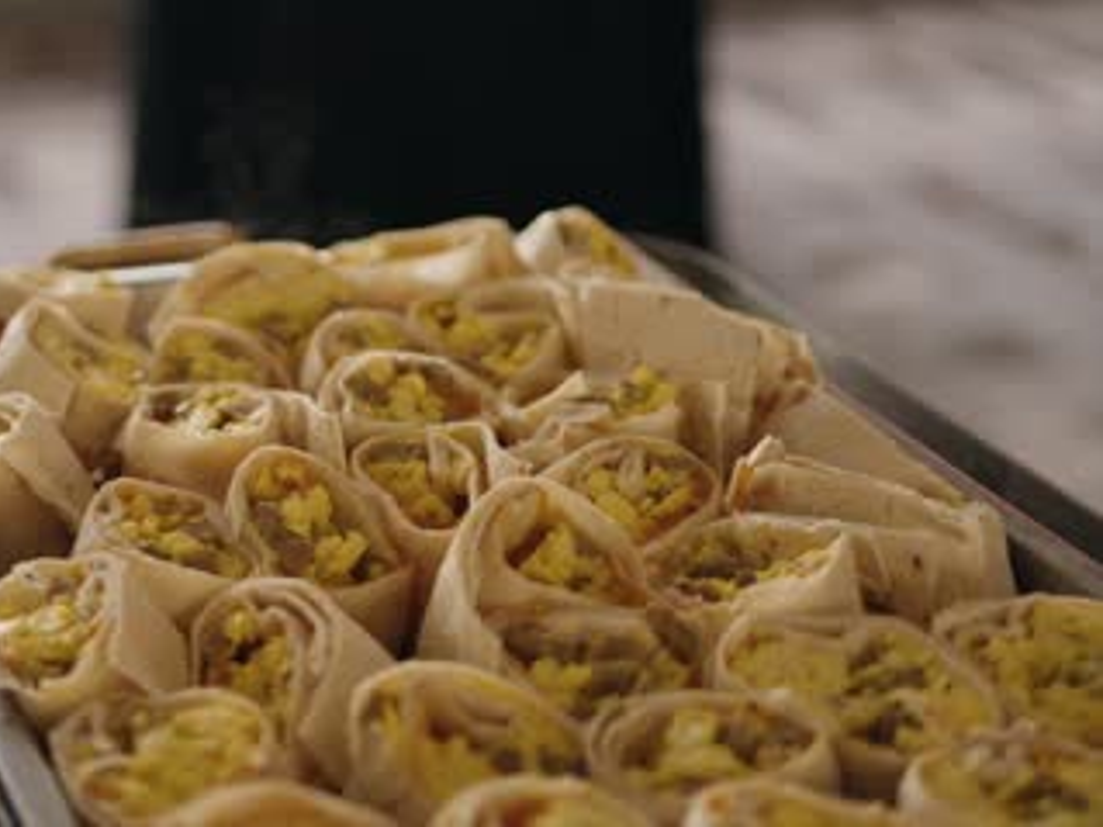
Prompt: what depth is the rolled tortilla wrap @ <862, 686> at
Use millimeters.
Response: 788

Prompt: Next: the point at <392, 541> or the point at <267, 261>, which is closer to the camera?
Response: point at <392, 541>

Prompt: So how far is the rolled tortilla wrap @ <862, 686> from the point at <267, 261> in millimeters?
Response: 265

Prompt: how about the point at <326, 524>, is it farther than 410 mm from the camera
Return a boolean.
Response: True

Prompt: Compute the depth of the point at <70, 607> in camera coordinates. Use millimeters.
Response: 825

